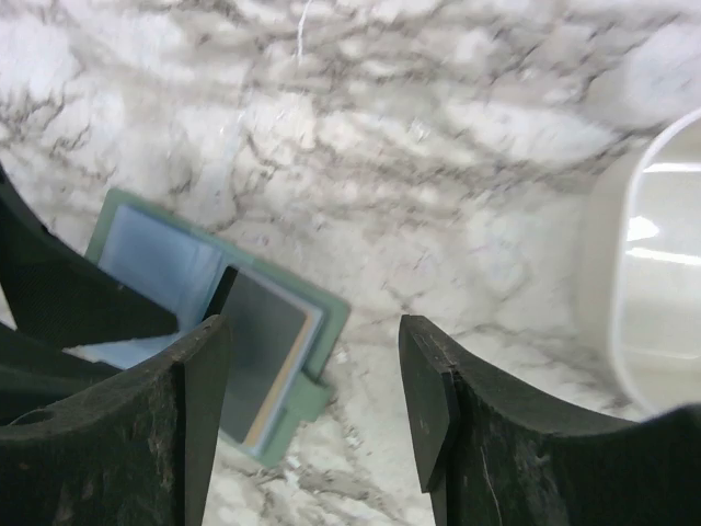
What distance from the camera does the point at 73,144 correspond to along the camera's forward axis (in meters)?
0.29

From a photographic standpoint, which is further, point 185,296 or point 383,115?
point 185,296

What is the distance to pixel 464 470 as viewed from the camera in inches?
3.31

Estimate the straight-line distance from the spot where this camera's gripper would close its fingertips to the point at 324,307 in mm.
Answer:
98

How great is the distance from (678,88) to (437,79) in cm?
10.3

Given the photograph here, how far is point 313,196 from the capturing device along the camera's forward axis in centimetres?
25.1

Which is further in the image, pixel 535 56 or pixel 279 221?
pixel 279 221

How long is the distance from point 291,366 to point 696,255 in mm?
194

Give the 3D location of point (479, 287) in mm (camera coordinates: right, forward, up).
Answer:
(62, 233, -12)

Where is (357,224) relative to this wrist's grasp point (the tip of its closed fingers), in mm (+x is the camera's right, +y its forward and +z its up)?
(14, 98, 39)

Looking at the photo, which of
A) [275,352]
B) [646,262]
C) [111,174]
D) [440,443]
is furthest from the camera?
[111,174]

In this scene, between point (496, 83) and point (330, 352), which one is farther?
point (330, 352)

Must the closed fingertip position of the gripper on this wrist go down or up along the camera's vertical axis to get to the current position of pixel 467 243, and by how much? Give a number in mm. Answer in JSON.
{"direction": "up", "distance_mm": 29}

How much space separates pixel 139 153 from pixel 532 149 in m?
0.22

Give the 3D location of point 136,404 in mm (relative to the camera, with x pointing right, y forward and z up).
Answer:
(-36, 78, -24)

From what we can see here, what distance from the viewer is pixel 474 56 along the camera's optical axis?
0.744 feet

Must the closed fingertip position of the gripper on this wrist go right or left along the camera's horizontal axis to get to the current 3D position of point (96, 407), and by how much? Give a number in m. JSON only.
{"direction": "left", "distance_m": 0.031}

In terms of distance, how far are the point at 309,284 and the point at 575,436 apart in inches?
8.39

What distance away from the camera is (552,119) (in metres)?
0.22

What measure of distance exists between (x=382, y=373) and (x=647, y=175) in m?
0.15

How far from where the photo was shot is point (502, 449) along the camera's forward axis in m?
0.07

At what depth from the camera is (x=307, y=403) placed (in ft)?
0.81

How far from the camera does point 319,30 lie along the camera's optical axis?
244 mm

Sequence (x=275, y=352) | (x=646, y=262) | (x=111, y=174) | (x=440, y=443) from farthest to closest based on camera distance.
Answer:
1. (x=111, y=174)
2. (x=275, y=352)
3. (x=646, y=262)
4. (x=440, y=443)

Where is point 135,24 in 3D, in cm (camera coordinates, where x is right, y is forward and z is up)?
(-12.5, 27.1, 13.8)

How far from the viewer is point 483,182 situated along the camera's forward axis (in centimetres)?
23.0

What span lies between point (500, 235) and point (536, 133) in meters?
0.05
